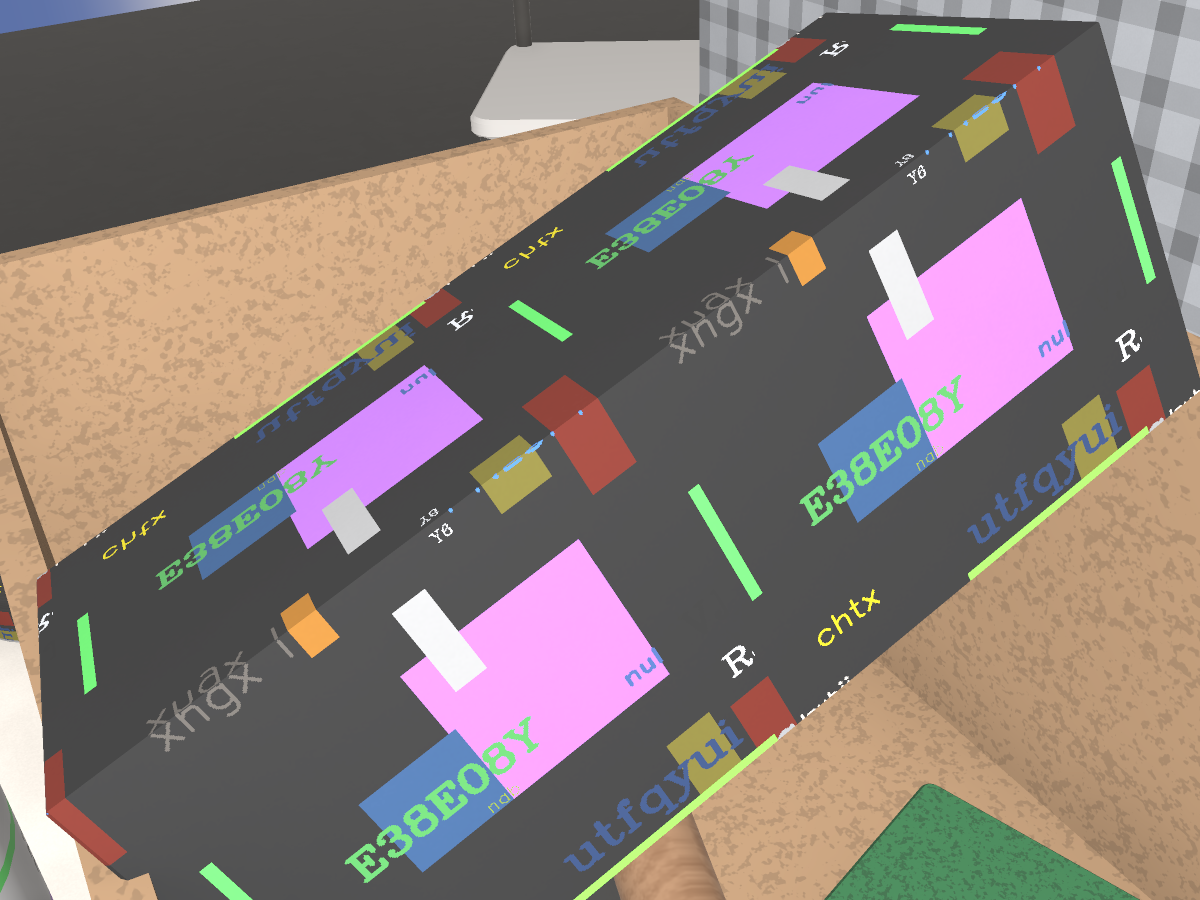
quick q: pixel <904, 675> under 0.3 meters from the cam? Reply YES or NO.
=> NO
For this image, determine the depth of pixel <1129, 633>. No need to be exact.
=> The camera is 0.33 meters from pixel <1129, 633>.
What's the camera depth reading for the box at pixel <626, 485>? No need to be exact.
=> 0.19 meters from the camera.
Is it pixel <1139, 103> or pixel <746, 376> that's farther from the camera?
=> Pixel <1139, 103> lies farther out.
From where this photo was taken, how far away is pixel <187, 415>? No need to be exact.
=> About 0.41 meters from the camera.
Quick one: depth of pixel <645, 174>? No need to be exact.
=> I'd say 0.24 meters.
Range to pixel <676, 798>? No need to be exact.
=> I'd estimate 0.21 meters.
